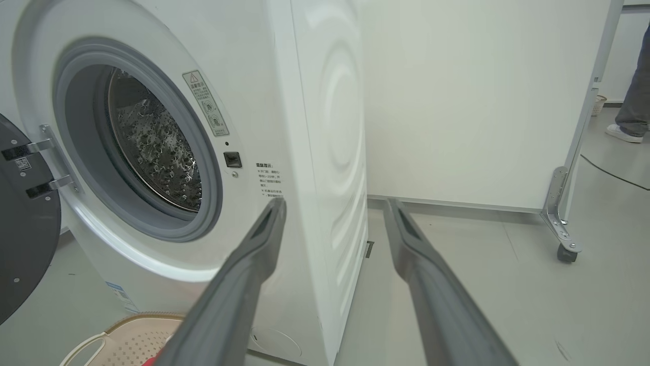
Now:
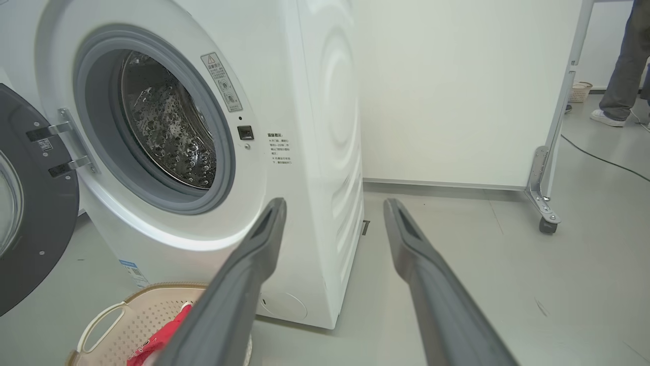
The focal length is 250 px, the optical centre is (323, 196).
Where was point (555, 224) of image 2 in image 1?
[575, 253]
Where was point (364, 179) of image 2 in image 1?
[369, 196]
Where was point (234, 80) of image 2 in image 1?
[219, 102]
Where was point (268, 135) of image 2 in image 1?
[257, 165]
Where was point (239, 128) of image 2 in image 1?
[226, 154]
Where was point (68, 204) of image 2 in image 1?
[47, 226]
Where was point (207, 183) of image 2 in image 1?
[197, 205]
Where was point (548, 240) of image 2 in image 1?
[567, 270]
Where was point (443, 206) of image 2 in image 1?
[452, 227]
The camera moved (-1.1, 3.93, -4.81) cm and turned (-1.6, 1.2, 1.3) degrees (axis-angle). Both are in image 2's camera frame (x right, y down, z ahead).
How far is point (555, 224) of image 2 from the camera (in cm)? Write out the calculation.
In image 1: (575, 253)
Lens distortion: too large to triangulate
Estimated depth ≈ 72.2 cm
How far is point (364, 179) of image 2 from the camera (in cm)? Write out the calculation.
In image 1: (369, 196)
Lens distortion: small
Corrected for the turn = (369, 196) rotated by (1.6, -1.2, -1.3) degrees = (364, 188)
Disparity in y = 188 − 179 = 9 px, too small to triangulate
Estimated depth ≈ 102.5 cm
